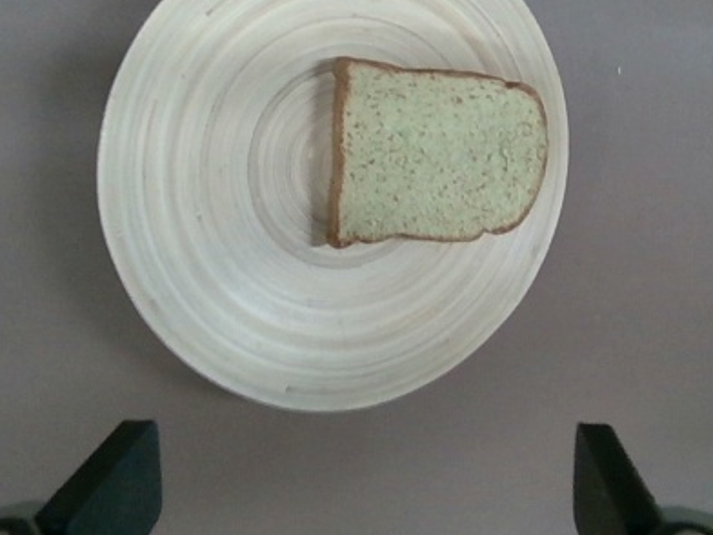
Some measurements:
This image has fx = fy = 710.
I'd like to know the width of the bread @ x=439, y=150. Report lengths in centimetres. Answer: 14.3 centimetres wide.
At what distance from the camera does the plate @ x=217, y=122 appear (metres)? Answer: Roughly 0.406 metres.
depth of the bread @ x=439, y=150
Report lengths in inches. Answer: Approximately 17.8 inches.
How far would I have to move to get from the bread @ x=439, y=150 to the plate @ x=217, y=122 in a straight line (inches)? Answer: Estimated: 5.4 inches.
